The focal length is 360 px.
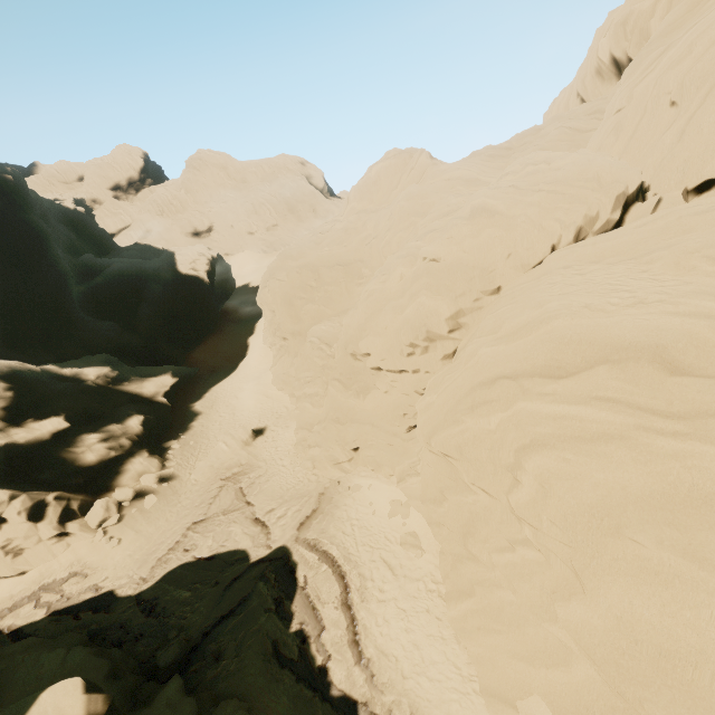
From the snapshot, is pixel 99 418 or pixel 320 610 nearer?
pixel 320 610

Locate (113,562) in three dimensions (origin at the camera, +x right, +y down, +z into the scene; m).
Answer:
(-12.83, 10.78, 18.80)

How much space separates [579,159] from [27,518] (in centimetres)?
3108

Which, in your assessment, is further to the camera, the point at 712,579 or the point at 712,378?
the point at 712,378

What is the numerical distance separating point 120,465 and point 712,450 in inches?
1124

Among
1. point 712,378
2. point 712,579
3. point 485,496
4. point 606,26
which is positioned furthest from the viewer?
point 606,26

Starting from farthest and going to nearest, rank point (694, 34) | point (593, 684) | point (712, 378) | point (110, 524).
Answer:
point (110, 524)
point (694, 34)
point (593, 684)
point (712, 378)

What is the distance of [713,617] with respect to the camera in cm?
588

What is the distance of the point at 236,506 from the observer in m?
20.5

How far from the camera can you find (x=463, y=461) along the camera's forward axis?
10.5 metres

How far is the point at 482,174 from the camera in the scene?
21281 millimetres

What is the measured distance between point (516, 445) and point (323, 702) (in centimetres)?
1102

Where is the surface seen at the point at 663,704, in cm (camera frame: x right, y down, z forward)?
(543, 616, 635)

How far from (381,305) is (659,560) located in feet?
45.5

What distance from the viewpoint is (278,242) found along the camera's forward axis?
76.3 m

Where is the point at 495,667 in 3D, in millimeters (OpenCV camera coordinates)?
(4104, 9221, 10633)

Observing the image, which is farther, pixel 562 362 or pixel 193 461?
pixel 193 461

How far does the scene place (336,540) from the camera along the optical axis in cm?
1678

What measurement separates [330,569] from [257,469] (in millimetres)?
9323

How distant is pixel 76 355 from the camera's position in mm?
35031

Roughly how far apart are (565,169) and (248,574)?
2183cm

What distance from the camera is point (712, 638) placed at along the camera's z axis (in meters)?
5.94

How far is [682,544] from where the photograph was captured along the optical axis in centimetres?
620
